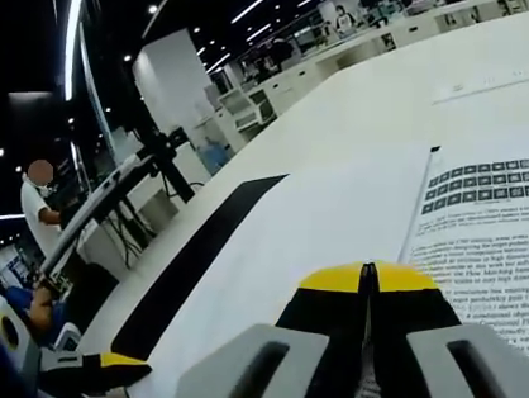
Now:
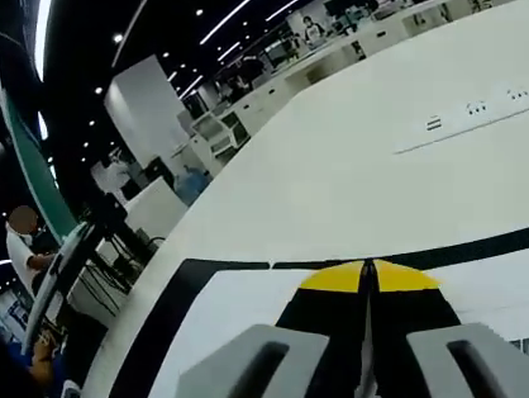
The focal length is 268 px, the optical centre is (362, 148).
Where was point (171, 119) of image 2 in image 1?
[197, 92]
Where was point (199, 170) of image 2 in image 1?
[220, 143]
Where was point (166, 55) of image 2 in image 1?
[197, 30]
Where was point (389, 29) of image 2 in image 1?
[420, 25]
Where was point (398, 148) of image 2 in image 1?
[431, 101]
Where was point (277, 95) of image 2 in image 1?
[307, 77]
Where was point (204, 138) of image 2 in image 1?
[229, 112]
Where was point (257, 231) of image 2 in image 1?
[319, 153]
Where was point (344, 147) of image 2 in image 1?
[389, 102]
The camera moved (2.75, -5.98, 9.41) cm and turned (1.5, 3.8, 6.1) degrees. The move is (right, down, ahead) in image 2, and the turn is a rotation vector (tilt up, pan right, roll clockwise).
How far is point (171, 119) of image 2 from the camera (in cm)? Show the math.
In image 1: (197, 92)
Lens distortion: too large to triangulate
Depth by eye: about 369.0 cm
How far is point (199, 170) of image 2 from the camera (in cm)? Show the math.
In image 1: (220, 143)
Lens distortion: too large to triangulate
Depth by eye: about 343.9 cm
